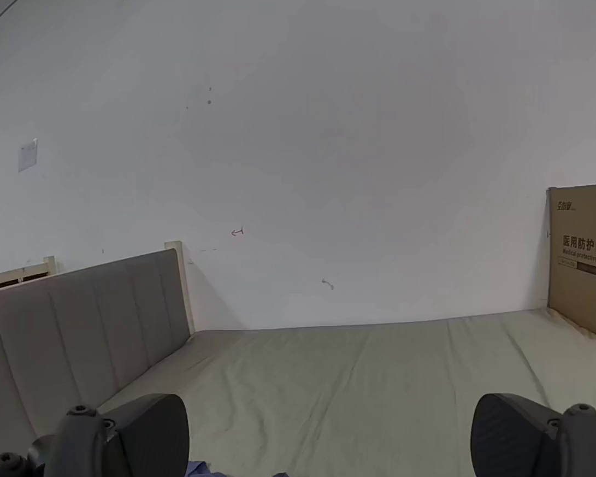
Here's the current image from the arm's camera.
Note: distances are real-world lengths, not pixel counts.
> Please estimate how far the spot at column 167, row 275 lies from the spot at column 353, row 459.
Approximately 91.1 centimeters.
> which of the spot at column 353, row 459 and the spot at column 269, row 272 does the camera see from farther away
The spot at column 269, row 272.
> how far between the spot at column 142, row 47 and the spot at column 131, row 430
Approximately 166.8 centimeters.
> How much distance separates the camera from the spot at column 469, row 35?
Approximately 96.3 centimeters.
